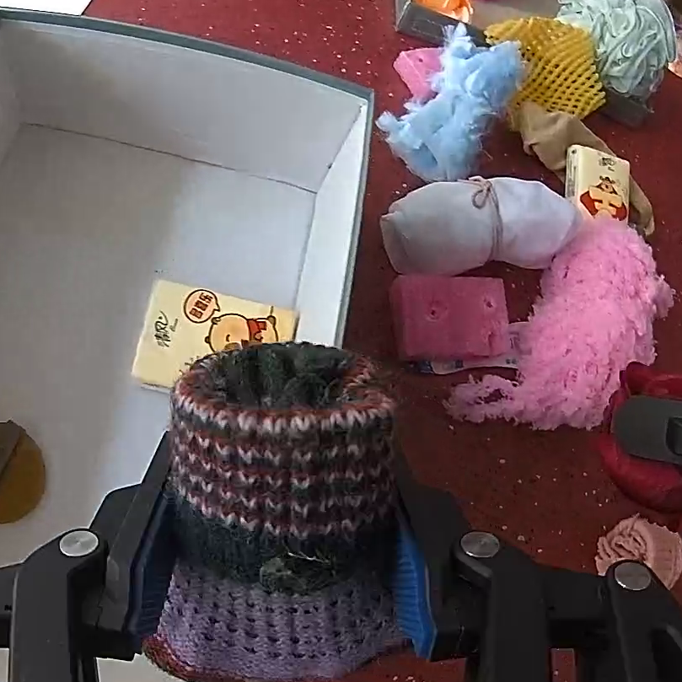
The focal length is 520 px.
Q: Scanning the image column by column from right to left, which do you reach first, the pink sponge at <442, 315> or the yellow knit?
a) the pink sponge b) the yellow knit
A: b)
Q: Which way would a fan aimed from the pink sponge at the yellow knit push the air, left or right as seen by the camera?
a) left b) right
A: b)
Q: If you slide a card upward over the picture from the bottom, which of the yellow knit or the pink sponge disappears sooner?
a) the yellow knit b) the pink sponge
A: b)
Q: To spot the white box at <81, 159> near the end of an edge-to-edge sweep of the photo, should the sweep begin at the left or right edge?
a) left b) right
A: b)
